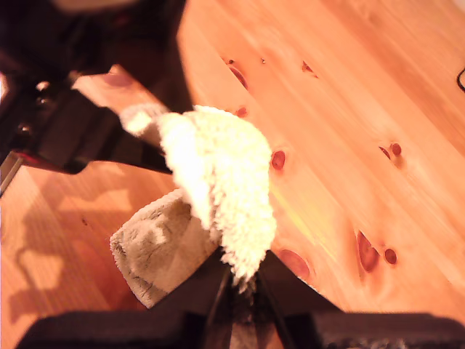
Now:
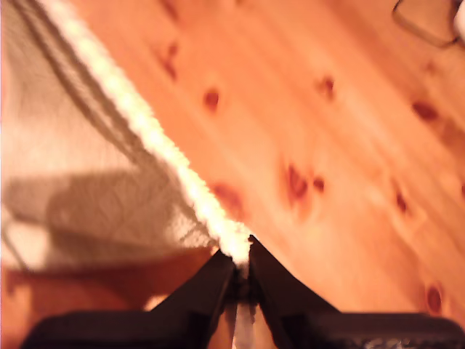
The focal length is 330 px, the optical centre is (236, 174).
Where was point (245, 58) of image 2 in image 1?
[312, 122]
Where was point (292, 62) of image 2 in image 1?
[358, 126]
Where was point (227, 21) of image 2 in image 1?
[294, 86]
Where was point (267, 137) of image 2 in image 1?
[335, 202]
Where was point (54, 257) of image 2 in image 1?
hidden
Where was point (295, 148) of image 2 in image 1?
[364, 216]
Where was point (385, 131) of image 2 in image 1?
[457, 202]
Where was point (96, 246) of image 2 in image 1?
hidden
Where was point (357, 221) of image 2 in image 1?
[433, 301]
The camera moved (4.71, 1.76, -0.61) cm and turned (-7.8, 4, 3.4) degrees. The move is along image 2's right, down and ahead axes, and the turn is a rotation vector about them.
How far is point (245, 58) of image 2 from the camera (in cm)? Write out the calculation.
In image 1: (312, 122)
Lens distortion: small
Without the rotation = (312, 122) rotated by (7.8, -4, -3.4) degrees = (285, 72)
Disparity in x = 285 - 245 = 40 px
Pixels from centre = 285 - 236 = 49 px
Depth = (focal length · move right - pixels from centre · move ahead) / disparity = (330 · 4.71 - 49 · (-0.61)) / 40 = (1554.3 - (-29.89)) / 40 = 1584.19 / 40 = 39.6 cm
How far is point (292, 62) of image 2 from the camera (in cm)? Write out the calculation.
In image 1: (358, 126)
Lens distortion: small
Without the rotation = (358, 126) rotated by (7.8, -4, -3.4) degrees = (331, 74)
Disparity in x = 331 - 292 = 39 px
Pixels from centre = 331 - 236 = 95 px
Depth = (focal length · move right - pixels from centre · move ahead) / disparity = (330 · 4.71 - 95 · (-0.61)) / 39 = (1554.3 - (-57.95)) / 39 = 1612.25 / 39 = 41.3 cm
